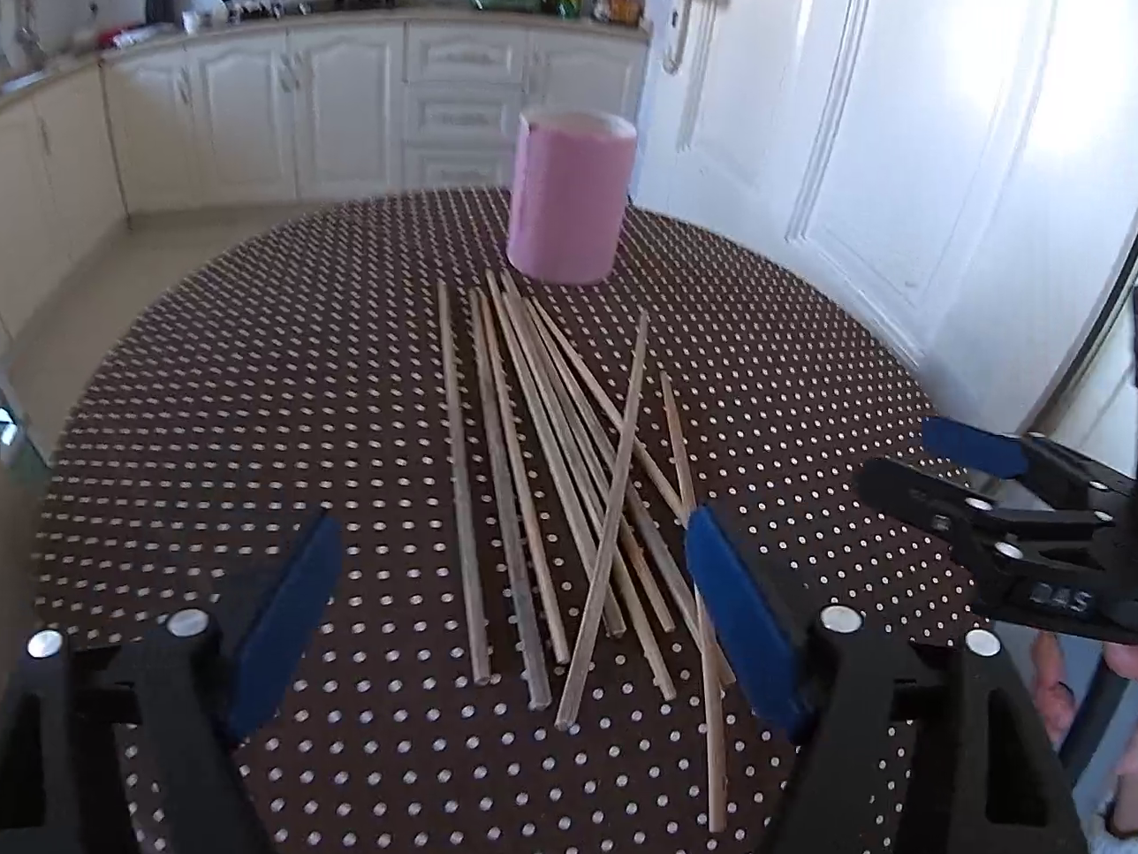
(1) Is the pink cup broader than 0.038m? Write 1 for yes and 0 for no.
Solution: 1
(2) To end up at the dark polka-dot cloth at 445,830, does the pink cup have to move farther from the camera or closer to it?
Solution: closer
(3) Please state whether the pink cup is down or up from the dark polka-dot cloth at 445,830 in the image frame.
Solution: up
